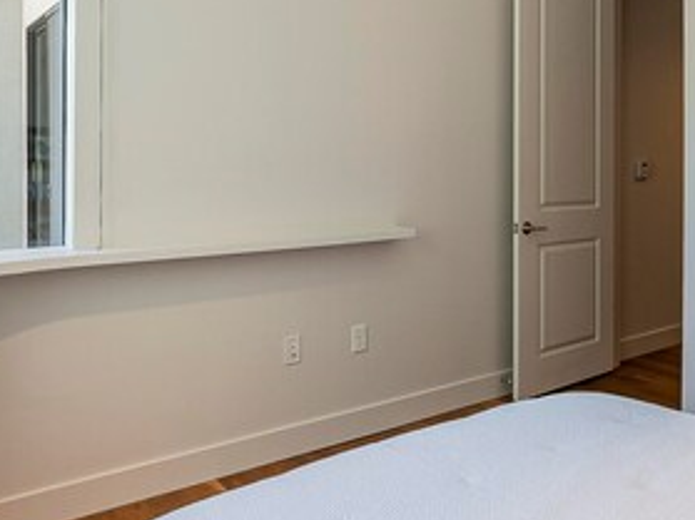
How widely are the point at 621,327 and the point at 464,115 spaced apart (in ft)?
5.72

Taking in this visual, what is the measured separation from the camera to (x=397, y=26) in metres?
3.06

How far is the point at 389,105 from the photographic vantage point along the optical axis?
10.2ft

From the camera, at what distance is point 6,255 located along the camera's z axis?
8.03 ft

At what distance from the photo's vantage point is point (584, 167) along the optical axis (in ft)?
11.6

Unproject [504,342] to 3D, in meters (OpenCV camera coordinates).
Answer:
(0.80, 0.40, 3.64)

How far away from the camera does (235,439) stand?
9.56 ft

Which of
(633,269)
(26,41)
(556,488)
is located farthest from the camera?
(633,269)

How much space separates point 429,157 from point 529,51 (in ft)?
2.27

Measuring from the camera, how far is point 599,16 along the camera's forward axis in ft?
11.4

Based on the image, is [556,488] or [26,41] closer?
[556,488]

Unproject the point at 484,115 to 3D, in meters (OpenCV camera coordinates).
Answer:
(0.66, -0.70, 3.37)

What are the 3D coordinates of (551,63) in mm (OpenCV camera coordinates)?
(989, -950, 3318)

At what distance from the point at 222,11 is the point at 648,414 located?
1.98 m

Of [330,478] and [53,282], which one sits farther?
[53,282]

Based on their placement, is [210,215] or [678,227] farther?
[678,227]

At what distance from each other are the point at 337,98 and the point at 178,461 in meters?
1.46

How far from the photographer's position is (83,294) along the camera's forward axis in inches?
101

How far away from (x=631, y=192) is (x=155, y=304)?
2819mm

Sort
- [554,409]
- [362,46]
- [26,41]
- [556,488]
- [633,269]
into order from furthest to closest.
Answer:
[633,269]
[362,46]
[26,41]
[554,409]
[556,488]

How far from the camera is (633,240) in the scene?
4198 mm

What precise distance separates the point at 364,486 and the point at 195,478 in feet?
5.40

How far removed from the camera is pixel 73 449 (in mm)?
2632
